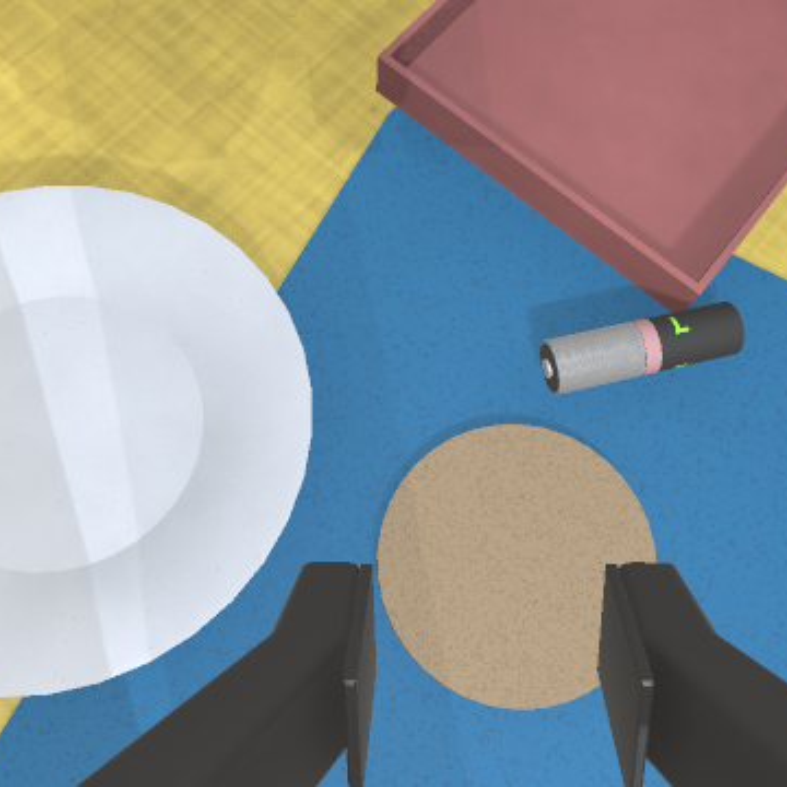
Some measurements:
<question>Are you pointing at the battery at [641, 346] closely enough that the miss is under 30 millimetres?
a. Yes
b. No</question>
<answer>b.</answer>
<question>Are you pointing at the tray at [641, 112] closely enough that the miss is under 44 millimetres?
a. No
b. Yes</question>
<answer>a.</answer>
<question>Are you pointing at the coaster at [508, 562] closely enough that the miss is under 30 millimetres?
a. No
b. Yes</question>
<answer>a.</answer>
<question>Are you pointing at the point at [645, 438] closely enough that the miss is under 40 millimetres?
a. No
b. Yes</question>
<answer>a.</answer>
<question>For alignment with the point at [136, 228], how should the TCP move across and up or down in its own frame?
a. right: 108 millimetres; down: 22 millimetres
b. left: 108 millimetres; down: 22 millimetres
c. left: 108 millimetres; up: 22 millimetres
d. right: 108 millimetres; up: 22 millimetres</question>
<answer>c.</answer>
<question>how far is the plate at [36, 440] away from the gripper tips
a. 192 millimetres
b. 340 millimetres
c. 602 millimetres</question>
<answer>a.</answer>
